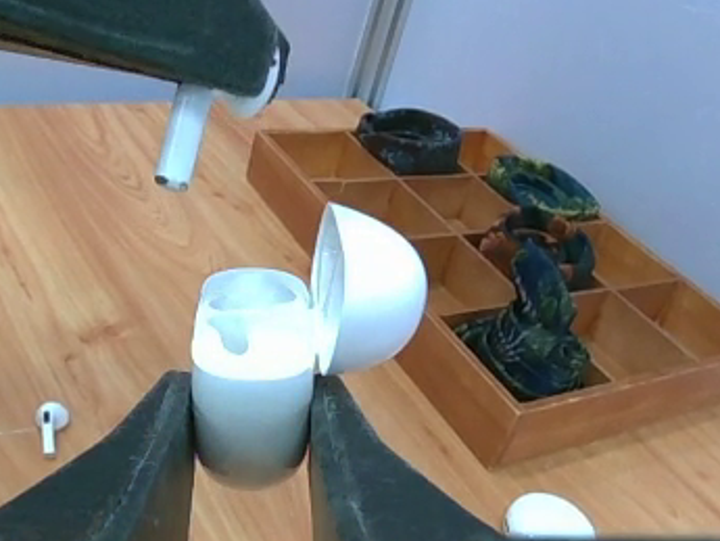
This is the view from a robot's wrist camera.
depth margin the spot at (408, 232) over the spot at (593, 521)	18.3 centimeters
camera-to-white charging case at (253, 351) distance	12.7 centimeters
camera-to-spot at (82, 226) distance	58.1 centimeters
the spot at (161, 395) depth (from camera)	12.8 centimeters
